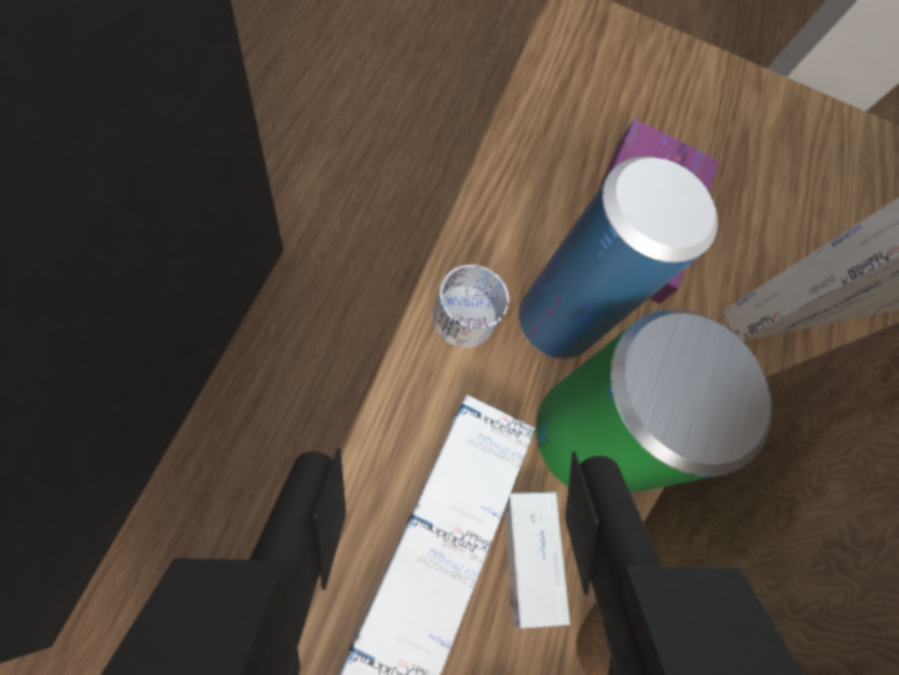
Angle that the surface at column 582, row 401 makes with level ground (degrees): 90
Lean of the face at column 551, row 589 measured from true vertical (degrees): 90
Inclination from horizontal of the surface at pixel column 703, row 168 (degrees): 0
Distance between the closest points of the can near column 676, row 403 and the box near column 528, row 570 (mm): 10
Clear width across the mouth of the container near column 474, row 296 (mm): 38
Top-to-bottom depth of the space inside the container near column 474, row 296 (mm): 27
